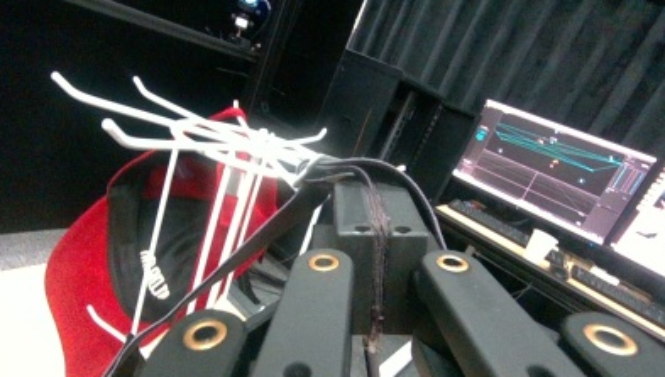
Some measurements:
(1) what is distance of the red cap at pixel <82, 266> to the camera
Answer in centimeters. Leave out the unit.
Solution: 37.5
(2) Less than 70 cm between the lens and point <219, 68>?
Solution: No.
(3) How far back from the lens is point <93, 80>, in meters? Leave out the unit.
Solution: 1.215
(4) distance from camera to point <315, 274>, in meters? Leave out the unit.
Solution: 0.070
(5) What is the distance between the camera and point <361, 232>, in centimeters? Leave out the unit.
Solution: 8.3
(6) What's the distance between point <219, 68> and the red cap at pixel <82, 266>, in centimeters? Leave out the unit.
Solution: 132.3
